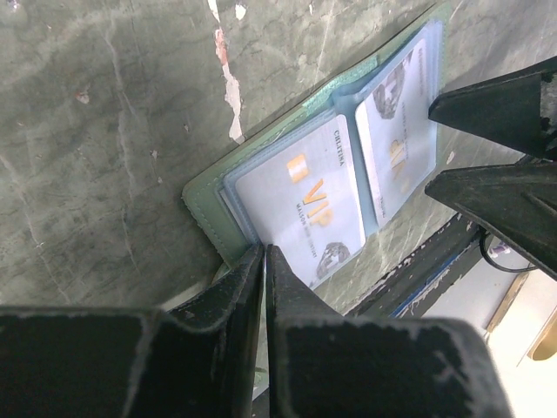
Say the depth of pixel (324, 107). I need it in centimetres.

14.1

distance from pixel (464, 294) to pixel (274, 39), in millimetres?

460

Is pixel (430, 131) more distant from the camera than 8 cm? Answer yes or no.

Yes.

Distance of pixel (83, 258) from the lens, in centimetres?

10.7

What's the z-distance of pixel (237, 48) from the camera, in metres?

0.111

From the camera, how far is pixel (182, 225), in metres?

0.126

